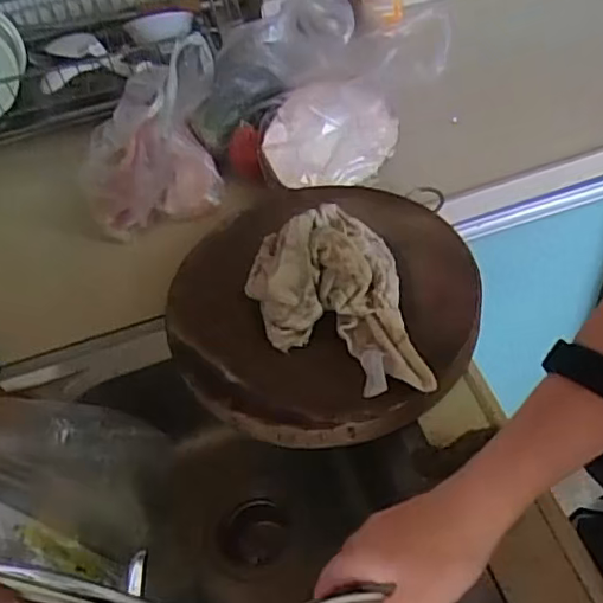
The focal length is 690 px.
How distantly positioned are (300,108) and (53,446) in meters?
0.46

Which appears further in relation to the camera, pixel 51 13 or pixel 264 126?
pixel 51 13

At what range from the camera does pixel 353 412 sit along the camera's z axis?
57.7 centimetres

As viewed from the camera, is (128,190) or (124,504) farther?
(128,190)

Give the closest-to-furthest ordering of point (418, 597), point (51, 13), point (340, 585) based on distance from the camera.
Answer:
1. point (418, 597)
2. point (340, 585)
3. point (51, 13)

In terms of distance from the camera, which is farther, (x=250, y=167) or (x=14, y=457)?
(x=250, y=167)

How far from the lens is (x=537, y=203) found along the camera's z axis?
846 millimetres

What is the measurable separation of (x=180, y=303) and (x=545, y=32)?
0.83 meters

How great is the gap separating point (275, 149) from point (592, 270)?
1.758 feet

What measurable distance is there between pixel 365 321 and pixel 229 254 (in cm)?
18.1

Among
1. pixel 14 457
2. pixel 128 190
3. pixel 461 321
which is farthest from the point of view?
pixel 128 190

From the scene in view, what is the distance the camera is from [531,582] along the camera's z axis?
1.674 ft

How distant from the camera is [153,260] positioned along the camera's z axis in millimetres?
828

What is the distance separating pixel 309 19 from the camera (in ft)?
3.02

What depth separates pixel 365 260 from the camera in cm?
64.9

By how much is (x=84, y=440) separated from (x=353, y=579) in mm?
250

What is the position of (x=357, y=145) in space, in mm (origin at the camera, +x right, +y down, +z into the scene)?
(66, -182, 805)

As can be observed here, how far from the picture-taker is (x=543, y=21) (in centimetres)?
113.0

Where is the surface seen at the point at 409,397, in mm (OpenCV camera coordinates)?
(92, 82, 578)

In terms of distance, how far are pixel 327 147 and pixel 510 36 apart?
500mm

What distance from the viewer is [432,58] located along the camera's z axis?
0.79m

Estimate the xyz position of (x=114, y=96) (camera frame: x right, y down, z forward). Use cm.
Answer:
(-25.2, -27.8, 97.5)

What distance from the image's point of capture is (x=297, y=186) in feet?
2.59
